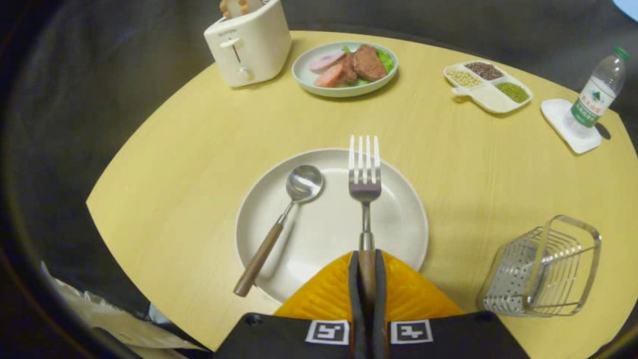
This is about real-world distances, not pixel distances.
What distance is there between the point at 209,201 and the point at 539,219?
46.7 centimetres

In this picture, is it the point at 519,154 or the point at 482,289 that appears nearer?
the point at 482,289

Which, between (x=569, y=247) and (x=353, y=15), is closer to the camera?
(x=569, y=247)

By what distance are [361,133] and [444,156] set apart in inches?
5.13

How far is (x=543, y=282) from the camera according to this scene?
0.164 meters

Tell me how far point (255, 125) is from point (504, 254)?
0.429 meters

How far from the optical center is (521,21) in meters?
0.309

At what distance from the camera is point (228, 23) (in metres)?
0.349

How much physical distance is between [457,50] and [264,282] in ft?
2.461

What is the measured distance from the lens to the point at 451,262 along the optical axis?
0.229m

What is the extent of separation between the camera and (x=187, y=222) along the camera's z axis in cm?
32.6

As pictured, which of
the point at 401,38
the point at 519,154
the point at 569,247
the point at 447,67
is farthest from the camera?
the point at 401,38

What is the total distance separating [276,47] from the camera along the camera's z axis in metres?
0.440

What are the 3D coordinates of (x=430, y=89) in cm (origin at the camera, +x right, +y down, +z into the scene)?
(20.3, -19.4, 38.9)

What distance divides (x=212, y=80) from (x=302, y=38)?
0.981 feet

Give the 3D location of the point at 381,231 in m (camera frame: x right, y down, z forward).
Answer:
(0.067, 0.067, 0.260)

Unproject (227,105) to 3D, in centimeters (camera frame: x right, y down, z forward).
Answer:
(-19.7, -16.8, 46.2)

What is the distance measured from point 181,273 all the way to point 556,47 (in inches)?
37.32

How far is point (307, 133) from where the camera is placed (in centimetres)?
37.6

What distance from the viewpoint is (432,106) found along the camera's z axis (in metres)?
0.364

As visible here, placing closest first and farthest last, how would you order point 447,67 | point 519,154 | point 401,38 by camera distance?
point 519,154 → point 447,67 → point 401,38

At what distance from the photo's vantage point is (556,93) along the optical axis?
326 mm

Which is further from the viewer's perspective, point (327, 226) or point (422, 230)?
point (327, 226)
